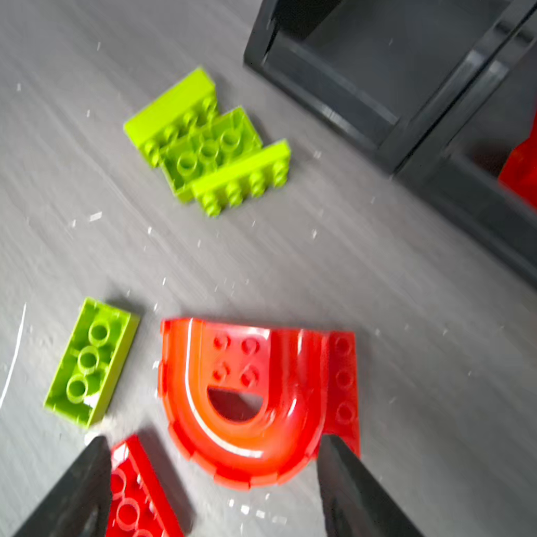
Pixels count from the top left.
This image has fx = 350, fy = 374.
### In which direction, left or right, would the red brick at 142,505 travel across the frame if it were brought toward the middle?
right

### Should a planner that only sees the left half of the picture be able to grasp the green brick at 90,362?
yes

